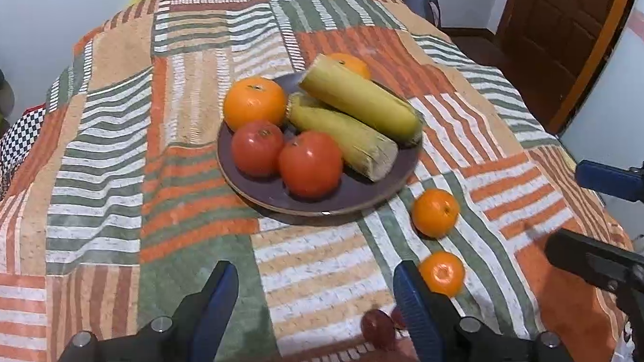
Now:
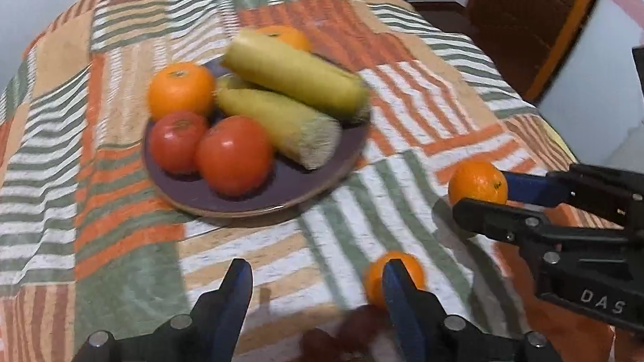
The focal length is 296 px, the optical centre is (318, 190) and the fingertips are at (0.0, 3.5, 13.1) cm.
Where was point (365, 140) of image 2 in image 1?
[416, 161]
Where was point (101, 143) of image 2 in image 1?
[172, 141]
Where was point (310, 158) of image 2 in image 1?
[373, 171]
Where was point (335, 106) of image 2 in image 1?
[394, 129]
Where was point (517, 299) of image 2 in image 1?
[533, 298]
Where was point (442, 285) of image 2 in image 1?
[474, 282]
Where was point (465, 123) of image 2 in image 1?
[496, 151]
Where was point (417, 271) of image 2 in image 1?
[457, 269]
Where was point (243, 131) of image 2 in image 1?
[321, 144]
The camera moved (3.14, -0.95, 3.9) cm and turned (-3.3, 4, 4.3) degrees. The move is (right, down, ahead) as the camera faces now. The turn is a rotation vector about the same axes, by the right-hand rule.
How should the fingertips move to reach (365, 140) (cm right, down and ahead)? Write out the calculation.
Match in image 1: (416, 161)
Lens distortion: too large to triangulate
Depth ~ 20.9 cm
Right of the camera = (x - centre x) * depth / focal length = (365 - 318) * 20.9 / 296 = 3.3 cm
Down from the camera = (y - centre y) * depth / focal length = (140 - 190) * 20.9 / 296 = -3.5 cm
From the fingertips = (right, down, depth) - fingertips = (3.3, -3.5, 20.9) - (0.0, 3.5, 13.1) = (3.3, -7.0, 7.8) cm
Between the fingers? no
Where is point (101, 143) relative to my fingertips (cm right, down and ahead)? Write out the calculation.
Match in image 1: (172, 141)
Lens distortion: too large to triangulate
Depth ~ 21.7 cm
Right of the camera ~ -20.1 cm
Down from the camera ~ -4.3 cm
From the fingertips = (right, down, depth) - fingertips = (-20.1, -4.3, 21.7) - (0.0, 3.5, 13.1) = (-20.1, -7.8, 8.6) cm
Between the fingers? no
